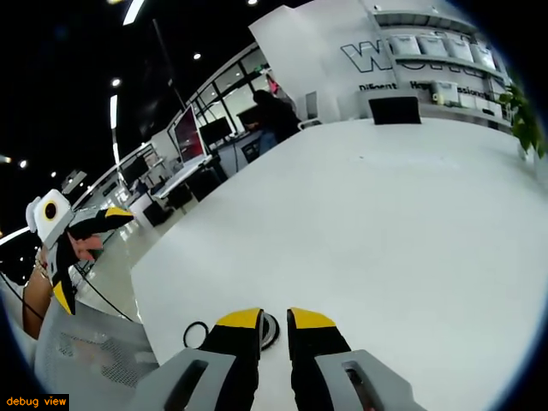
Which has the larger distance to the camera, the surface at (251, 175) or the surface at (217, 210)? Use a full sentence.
Between the surface at (251, 175) and the surface at (217, 210), the object deeper in the scene is the surface at (251, 175).
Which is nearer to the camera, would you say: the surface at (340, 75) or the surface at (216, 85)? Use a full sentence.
Of the surface at (340, 75) and the surface at (216, 85), the lower depth value goes to the surface at (340, 75).
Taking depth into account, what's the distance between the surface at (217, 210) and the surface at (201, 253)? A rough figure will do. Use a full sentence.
The estimated distance from the surface at (201, 253) to the surface at (217, 210) is 17 centimetres.
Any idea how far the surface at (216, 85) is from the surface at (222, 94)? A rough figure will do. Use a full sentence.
Going straight from the surface at (216, 85) to the surface at (222, 94) covers 30 centimetres.
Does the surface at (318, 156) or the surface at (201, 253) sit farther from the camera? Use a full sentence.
Between the surface at (318, 156) and the surface at (201, 253), the greater distance from the camera belongs to the surface at (318, 156).
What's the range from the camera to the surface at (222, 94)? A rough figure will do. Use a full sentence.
From the lens, the surface at (222, 94) is about 332 centimetres away.
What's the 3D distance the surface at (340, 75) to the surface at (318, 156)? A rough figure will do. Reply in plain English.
Straight-line distance, the surface at (340, 75) to the surface at (318, 156): 207 centimetres.
